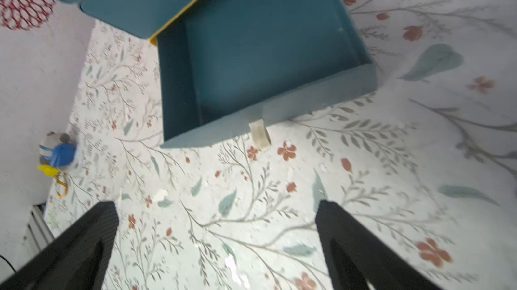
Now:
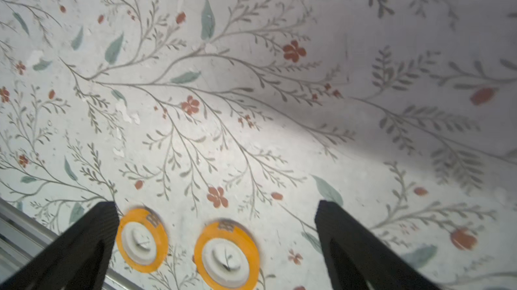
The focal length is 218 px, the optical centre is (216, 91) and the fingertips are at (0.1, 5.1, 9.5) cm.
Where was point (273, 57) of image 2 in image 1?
[405, 252]
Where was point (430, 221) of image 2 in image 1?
out of view
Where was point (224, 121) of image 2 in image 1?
out of view
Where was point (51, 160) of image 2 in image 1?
out of view
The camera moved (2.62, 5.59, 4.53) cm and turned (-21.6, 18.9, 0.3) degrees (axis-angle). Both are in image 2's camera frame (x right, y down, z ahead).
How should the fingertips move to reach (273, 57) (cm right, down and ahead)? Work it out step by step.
Match in image 1: (405, 252)
Lens distortion: small, but non-square pixels can throw off triangulation
Depth ≈ 15.7 cm
Right of the camera = (x - centre x) · depth / focal length = (273 - 216) · 15.7 / 218 = 4.1 cm
Down from the camera = (y - centre y) · depth / focal length = (57 - 91) · 15.7 / 218 = -2.4 cm
From the fingertips = (right, down, depth) - fingertips = (4.1, -2.4, 15.7) - (0.1, 5.1, 9.5) = (4.0, -7.5, 6.2) cm
Is that point where the fingertips would close? no
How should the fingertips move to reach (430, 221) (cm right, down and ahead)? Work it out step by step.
Match in image 1: out of view, so can't triangulate
Depth ≈ 13.6 cm
Right of the camera ≈ 13.4 cm
Down from the camera ≈ 7.6 cm
From the fingertips = (right, down, depth) - fingertips = (13.4, 7.6, 13.6) - (0.1, 5.1, 9.5) = (13.3, 2.5, 4.1) cm
Is that point where the fingertips would close? no
